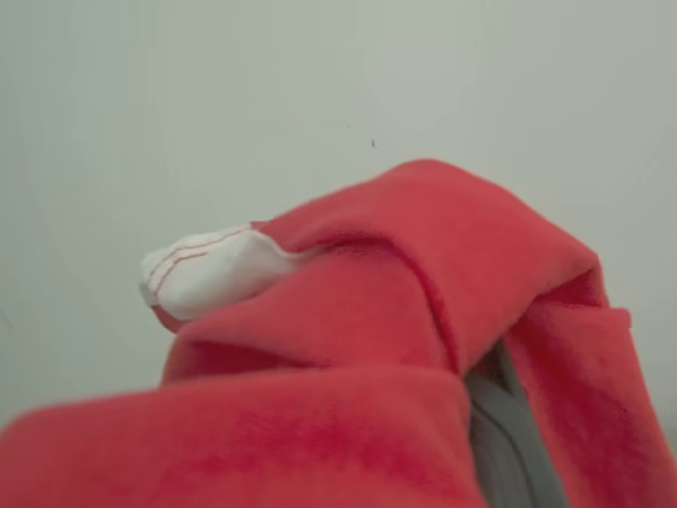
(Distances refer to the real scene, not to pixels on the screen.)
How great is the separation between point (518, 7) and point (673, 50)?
0.166m

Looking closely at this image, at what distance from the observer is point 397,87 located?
56.5 centimetres

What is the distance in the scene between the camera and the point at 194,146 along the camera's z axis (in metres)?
0.610

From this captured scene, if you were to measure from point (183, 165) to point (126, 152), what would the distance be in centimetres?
5.9

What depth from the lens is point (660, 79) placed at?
1.706 ft

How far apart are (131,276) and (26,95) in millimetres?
206

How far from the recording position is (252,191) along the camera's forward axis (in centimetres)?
61.3

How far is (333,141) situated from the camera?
589 millimetres

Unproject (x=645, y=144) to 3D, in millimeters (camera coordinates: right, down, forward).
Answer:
(322, -119, 539)

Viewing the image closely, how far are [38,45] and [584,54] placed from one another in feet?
1.776

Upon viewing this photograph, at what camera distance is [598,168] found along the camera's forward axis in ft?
1.816

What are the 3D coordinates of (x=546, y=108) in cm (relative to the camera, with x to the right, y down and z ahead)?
(21.2, -15.3, 54.6)

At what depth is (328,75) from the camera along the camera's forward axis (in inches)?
22.52

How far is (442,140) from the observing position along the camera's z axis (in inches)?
22.50

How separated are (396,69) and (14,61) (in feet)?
1.237

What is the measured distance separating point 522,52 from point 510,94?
0.042 meters

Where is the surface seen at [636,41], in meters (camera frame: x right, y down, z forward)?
(0.297, -0.217, 0.514)

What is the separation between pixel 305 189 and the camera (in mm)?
605
